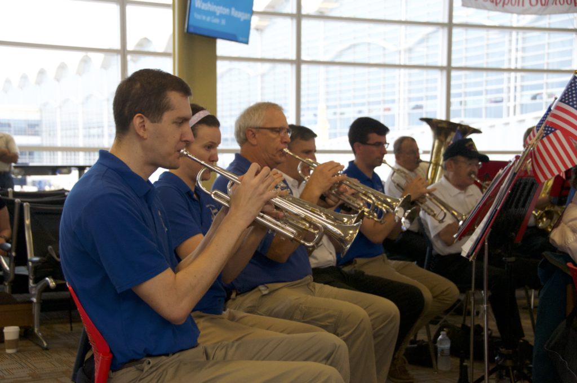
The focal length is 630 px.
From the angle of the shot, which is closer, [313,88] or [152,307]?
[152,307]

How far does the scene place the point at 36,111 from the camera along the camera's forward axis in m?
8.87

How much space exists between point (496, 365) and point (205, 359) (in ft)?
6.99

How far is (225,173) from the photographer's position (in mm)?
2615

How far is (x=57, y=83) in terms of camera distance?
8.93 meters

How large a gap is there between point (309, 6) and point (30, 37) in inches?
162

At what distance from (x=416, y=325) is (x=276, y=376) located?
7.05 ft

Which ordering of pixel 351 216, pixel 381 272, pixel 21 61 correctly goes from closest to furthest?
1. pixel 351 216
2. pixel 381 272
3. pixel 21 61

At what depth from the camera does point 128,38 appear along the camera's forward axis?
356 inches

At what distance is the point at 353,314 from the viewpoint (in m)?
3.07

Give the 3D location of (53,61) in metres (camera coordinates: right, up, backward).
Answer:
(-3.27, 1.81, -8.80)

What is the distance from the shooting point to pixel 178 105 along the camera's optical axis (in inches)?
81.5

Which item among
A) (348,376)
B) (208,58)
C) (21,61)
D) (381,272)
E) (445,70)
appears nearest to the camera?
(348,376)

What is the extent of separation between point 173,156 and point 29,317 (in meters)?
3.51

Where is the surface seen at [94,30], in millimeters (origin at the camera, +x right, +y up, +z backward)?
(-2720, 2261, -8906)

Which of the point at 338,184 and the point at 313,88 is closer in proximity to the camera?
the point at 338,184

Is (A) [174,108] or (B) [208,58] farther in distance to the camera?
(B) [208,58]

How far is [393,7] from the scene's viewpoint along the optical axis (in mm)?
10336

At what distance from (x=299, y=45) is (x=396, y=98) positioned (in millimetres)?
1948

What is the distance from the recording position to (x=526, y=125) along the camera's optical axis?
437 inches

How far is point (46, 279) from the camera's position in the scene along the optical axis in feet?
15.6

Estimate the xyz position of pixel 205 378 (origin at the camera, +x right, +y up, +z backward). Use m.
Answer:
(-0.26, -0.58, -1.98)

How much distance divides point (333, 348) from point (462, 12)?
9.43m
